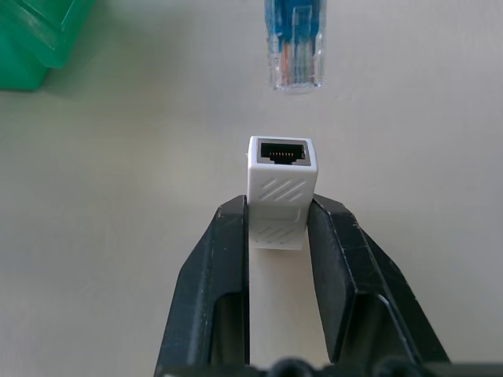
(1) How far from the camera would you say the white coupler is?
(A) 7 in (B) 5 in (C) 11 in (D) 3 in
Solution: D
